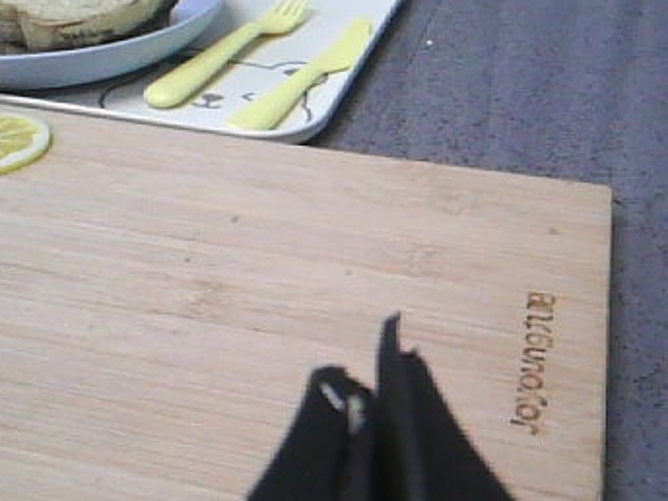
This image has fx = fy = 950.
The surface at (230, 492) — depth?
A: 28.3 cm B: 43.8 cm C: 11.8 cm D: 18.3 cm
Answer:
A
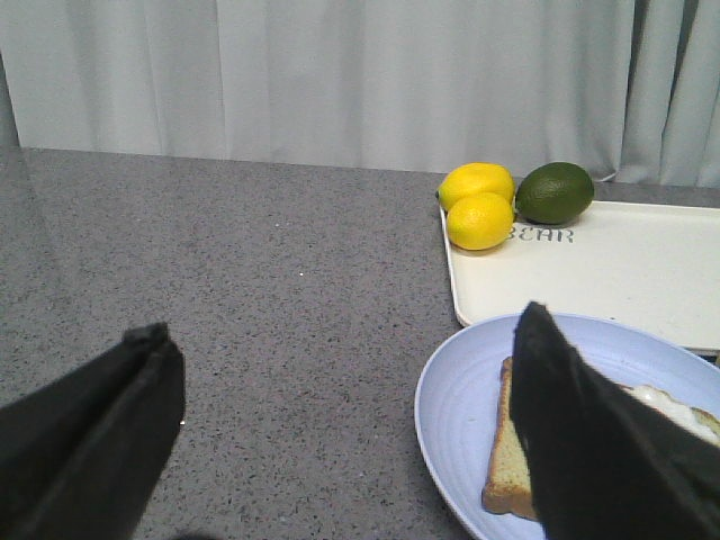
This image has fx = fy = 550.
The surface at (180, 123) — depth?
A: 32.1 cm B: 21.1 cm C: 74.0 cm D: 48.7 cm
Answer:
C
